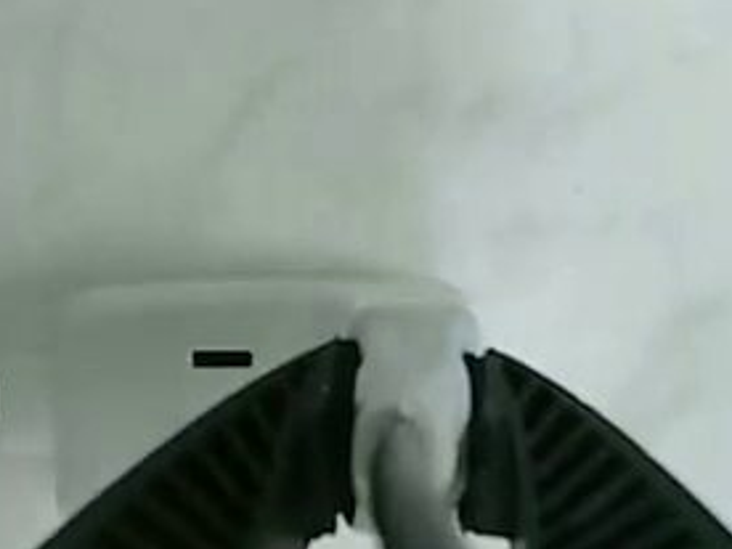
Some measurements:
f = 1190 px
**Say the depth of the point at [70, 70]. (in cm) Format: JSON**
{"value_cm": 14.8}

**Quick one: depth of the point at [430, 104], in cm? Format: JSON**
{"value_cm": 15.4}

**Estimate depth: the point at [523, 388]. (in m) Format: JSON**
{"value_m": 0.124}

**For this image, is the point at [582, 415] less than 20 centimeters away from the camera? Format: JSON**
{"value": true}

